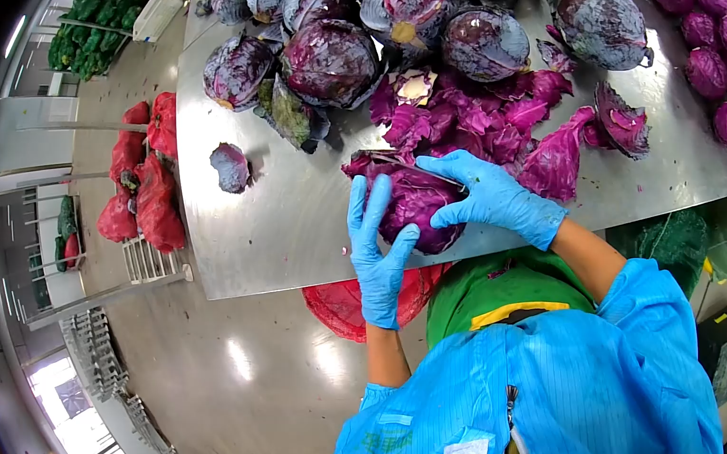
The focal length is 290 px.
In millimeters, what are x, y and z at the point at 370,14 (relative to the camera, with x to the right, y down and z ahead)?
(-2, -303, 337)

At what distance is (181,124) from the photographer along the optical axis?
0.667 meters

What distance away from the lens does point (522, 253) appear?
44.3cm

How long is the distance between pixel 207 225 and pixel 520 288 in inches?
26.79

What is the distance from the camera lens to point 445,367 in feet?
0.841

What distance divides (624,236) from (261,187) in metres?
1.269

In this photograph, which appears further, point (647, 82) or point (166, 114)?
point (166, 114)

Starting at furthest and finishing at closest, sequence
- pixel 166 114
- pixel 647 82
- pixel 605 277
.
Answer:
pixel 166 114
pixel 647 82
pixel 605 277

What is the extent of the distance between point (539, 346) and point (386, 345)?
21.3 centimetres

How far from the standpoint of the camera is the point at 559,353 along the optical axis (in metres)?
0.181

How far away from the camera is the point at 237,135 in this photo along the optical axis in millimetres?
586

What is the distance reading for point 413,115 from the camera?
423mm

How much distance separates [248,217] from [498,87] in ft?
1.756

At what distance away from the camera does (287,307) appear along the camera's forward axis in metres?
1.571

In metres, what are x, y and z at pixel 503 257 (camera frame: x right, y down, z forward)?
(0.250, 0.054, 0.479)

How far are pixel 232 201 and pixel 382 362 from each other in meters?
0.463

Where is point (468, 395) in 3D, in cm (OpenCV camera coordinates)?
(8.0, 13.5, 19.4)

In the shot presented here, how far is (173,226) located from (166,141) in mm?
804

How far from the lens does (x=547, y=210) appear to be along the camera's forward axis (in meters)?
0.275

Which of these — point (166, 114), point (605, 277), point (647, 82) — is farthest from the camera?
point (166, 114)

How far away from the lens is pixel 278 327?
5.469 feet

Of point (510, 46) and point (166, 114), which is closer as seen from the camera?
point (510, 46)

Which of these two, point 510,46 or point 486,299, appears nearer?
point 510,46
